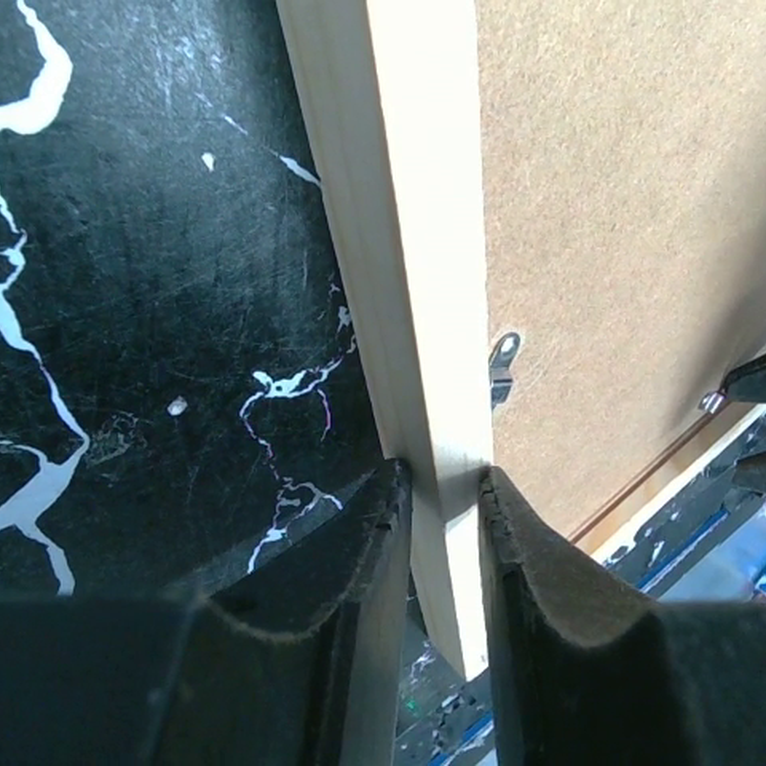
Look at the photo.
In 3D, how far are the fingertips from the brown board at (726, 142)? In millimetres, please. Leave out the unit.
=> 102
